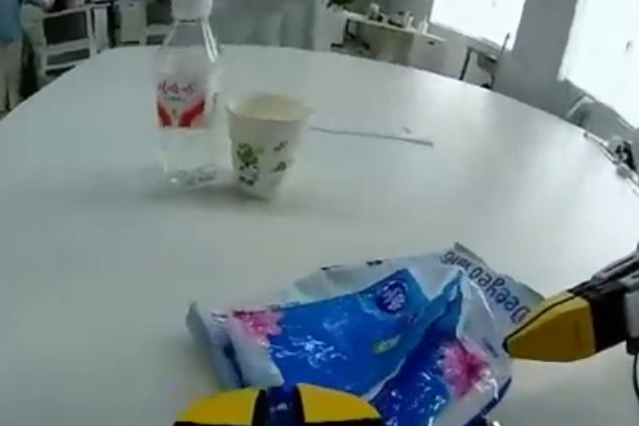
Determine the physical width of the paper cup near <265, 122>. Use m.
0.056
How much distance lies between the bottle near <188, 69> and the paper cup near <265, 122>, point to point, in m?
0.075
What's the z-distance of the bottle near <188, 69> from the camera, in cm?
23.4
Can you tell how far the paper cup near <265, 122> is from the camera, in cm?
25.0
